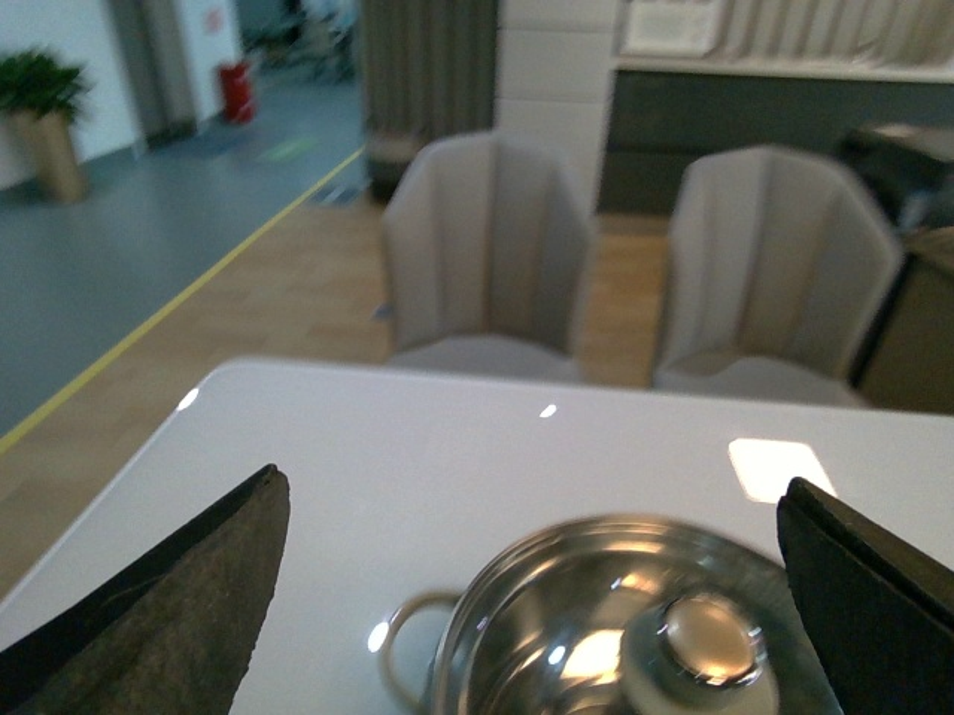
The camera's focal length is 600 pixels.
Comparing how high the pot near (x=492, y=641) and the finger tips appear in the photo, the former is lower.
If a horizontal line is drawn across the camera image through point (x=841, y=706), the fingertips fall above it.
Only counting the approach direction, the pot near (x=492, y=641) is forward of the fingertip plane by 0.141 m.
